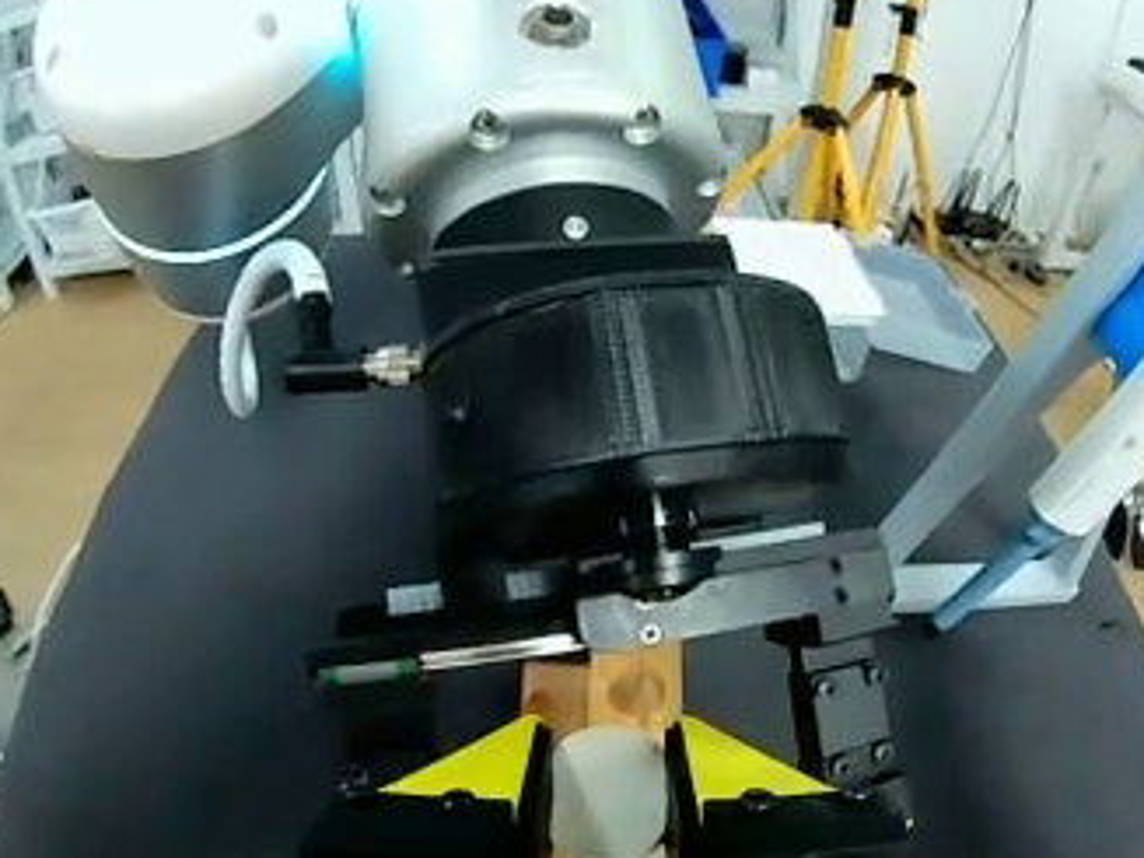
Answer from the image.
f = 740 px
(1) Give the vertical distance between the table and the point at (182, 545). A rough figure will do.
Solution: 0 inches.
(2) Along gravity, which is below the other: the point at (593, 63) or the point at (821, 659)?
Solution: The point at (821, 659).
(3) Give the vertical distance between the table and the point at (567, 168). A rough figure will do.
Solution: 11 inches.
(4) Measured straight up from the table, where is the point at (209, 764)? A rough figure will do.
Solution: 0 inches.
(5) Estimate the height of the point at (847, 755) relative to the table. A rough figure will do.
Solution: 7 inches.
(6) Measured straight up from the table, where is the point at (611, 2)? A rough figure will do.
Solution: 12 inches.
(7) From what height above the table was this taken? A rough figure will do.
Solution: 13 inches.
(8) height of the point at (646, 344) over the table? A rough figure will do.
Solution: 11 inches.
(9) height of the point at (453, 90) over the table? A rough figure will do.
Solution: 11 inches.
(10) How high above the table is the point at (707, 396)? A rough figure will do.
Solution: 11 inches.
